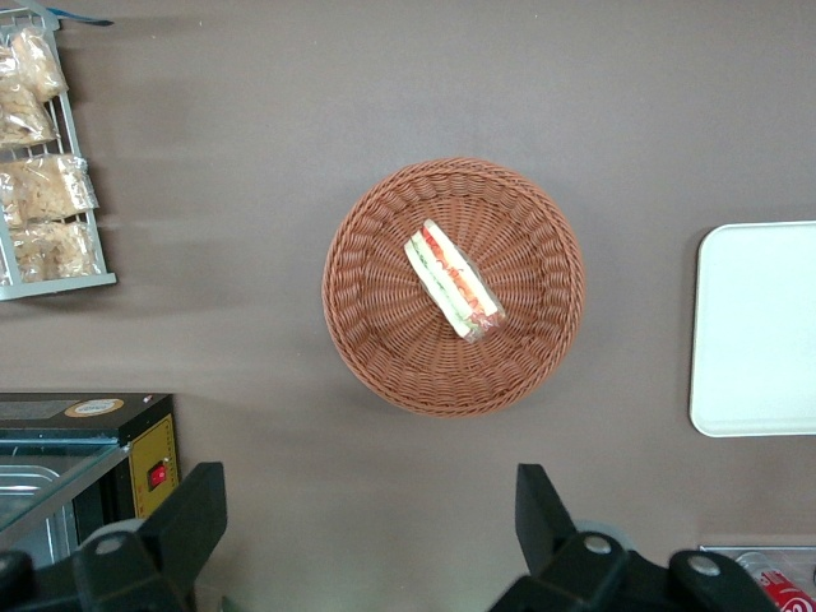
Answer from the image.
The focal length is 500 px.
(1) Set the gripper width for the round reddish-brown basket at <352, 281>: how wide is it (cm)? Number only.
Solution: 29.3
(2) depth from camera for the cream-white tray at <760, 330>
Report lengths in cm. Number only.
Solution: 60.1
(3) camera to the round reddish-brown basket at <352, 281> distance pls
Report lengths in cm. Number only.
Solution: 58.9
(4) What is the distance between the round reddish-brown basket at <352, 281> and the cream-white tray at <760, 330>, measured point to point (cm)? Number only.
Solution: 50.1
